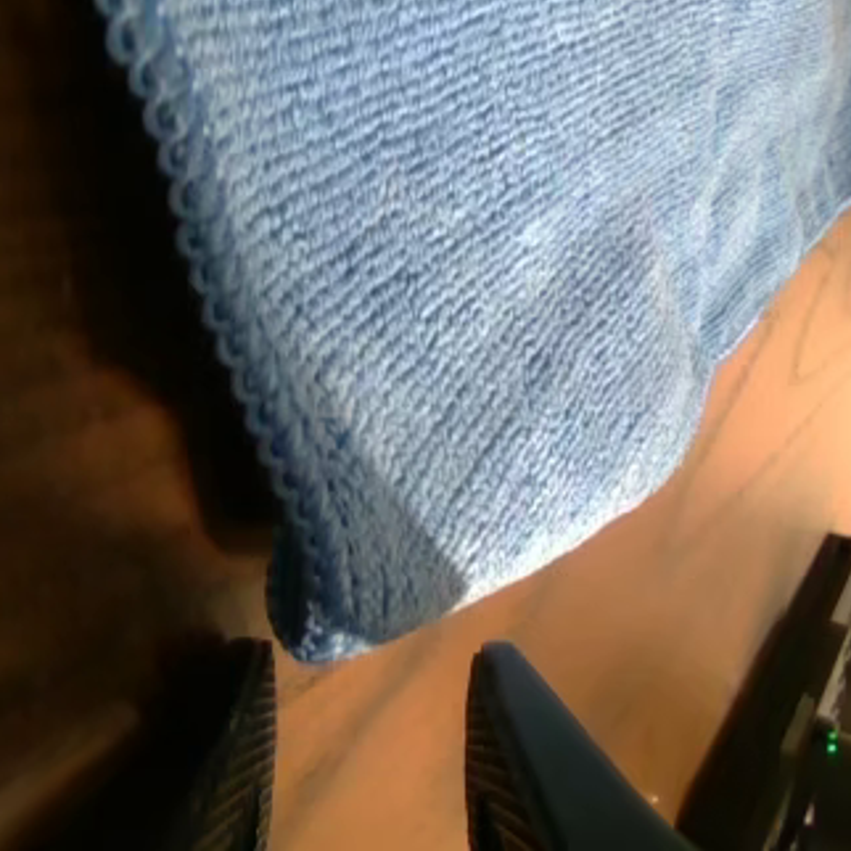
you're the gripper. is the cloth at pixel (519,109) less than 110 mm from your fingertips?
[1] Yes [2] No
[1] Yes
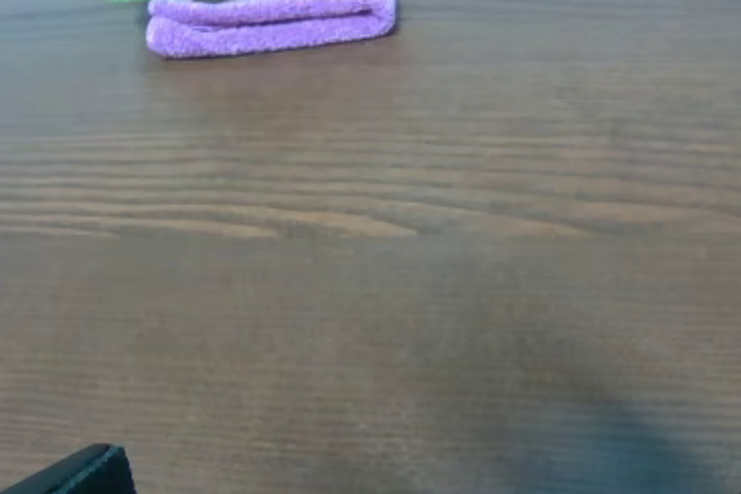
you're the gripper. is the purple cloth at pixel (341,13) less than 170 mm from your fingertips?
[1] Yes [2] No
[2] No
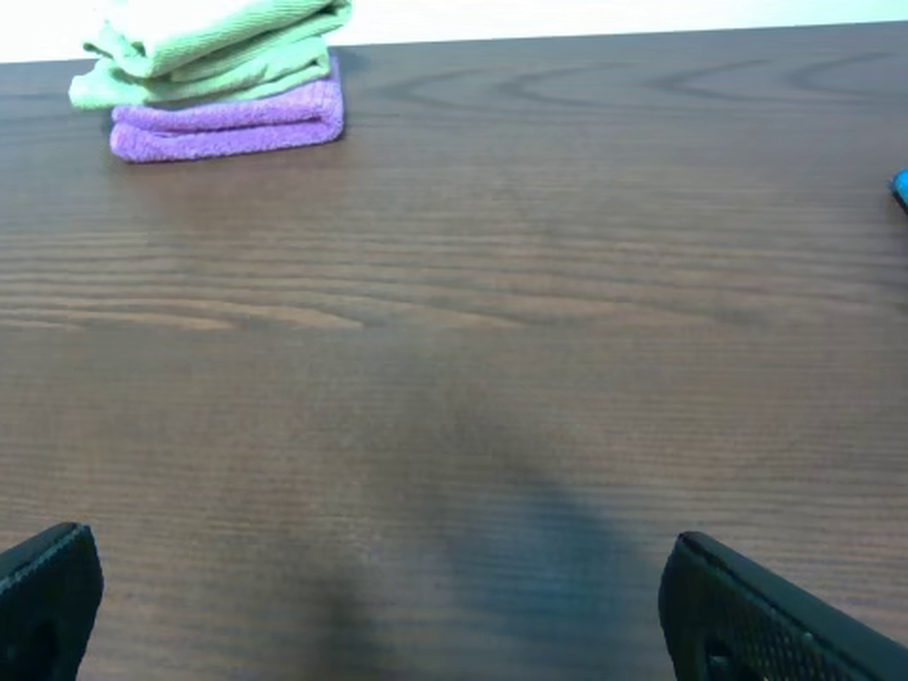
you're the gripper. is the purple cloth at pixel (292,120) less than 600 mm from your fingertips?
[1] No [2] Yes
[2] Yes
